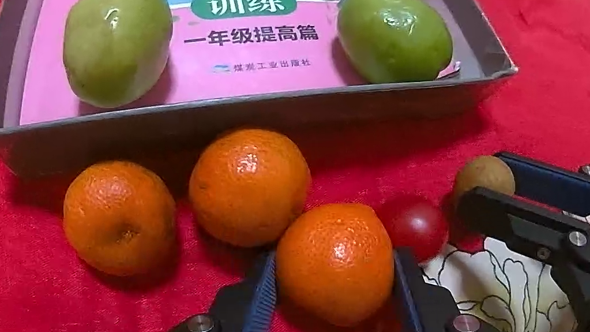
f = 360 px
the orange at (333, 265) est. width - 3.7 cm
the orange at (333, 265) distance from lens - 10.2 cm
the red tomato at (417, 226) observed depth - 12.7 cm
